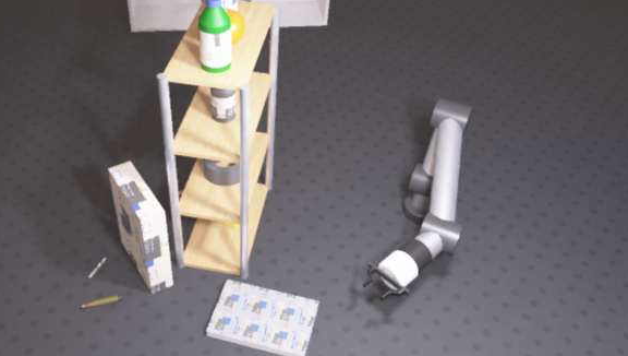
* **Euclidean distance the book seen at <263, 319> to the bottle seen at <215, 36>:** 0.69 m
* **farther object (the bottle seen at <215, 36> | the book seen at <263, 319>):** the book
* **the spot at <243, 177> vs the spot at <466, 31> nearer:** the spot at <243, 177>
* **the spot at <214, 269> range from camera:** 1.68 m
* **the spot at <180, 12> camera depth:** 2.63 m
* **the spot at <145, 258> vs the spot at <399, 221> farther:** the spot at <399, 221>
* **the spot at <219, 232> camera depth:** 1.78 m
